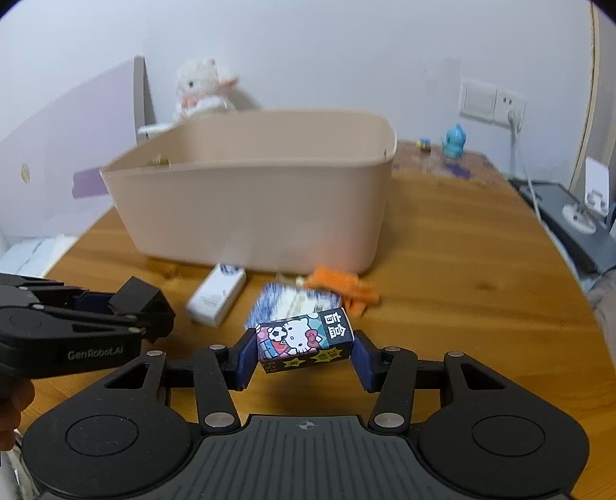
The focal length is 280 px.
Is it the cartoon box at column 304, row 340 or the spot at pixel column 233, row 251 that's closer to the camera?
cartoon box at column 304, row 340

Quick one: the beige bin at column 250, row 215 or the spot at pixel column 338, row 421, which is farther out from the camera?
beige bin at column 250, row 215

Out of the spot at pixel column 155, row 266 and the spot at pixel column 368, row 27, which is closer in?
spot at pixel column 155, row 266

Pick the nearer of the spot at pixel column 413, row 311 and the spot at pixel column 140, row 283.
spot at pixel column 140, row 283

